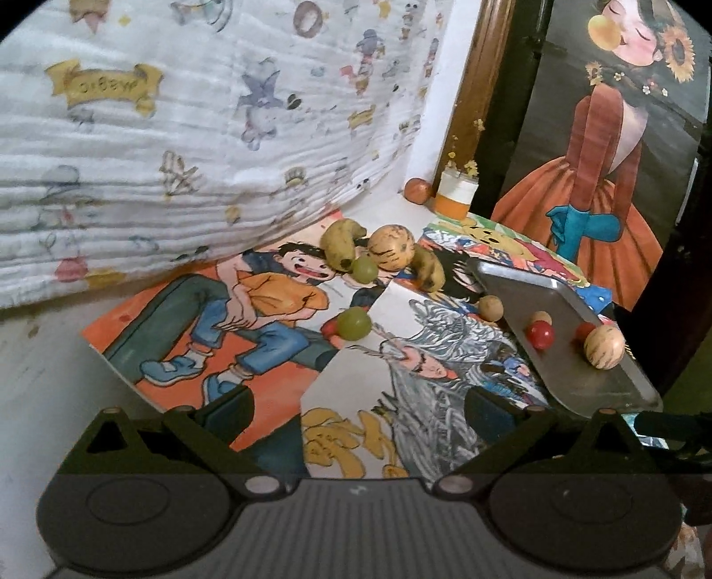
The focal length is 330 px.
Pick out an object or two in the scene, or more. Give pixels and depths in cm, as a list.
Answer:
- striped round fruit (392,247): 34.8 cm
- metal tray (592,379): 28.4 cm
- tan ball (491,307): 32.1 cm
- orange-and-white jar (453,193): 64.3 cm
- red ball (540,334): 29.6 cm
- patterned white cloth (177,133): 15.8 cm

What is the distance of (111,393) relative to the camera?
0.485 ft

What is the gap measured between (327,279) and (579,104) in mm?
927

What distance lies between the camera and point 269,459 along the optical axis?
0.485 ft

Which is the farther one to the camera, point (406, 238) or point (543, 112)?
point (543, 112)

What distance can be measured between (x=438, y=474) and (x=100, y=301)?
9.32 inches

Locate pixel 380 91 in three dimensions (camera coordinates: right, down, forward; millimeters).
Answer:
(28, -276, 355)

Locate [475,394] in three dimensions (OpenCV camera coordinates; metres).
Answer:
(0.048, 0.035, 0.126)

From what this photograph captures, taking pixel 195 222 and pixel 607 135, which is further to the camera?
pixel 607 135

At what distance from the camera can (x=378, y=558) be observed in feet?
0.13

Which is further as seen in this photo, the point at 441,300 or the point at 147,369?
the point at 441,300

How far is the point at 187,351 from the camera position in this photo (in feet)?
0.62

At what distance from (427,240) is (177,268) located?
1.244 feet

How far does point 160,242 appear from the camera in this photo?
191 mm

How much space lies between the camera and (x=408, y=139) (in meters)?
0.55

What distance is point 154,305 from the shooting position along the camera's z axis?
20.7 centimetres

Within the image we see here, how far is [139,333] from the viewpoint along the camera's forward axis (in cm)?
18.3

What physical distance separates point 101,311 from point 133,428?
16.2cm
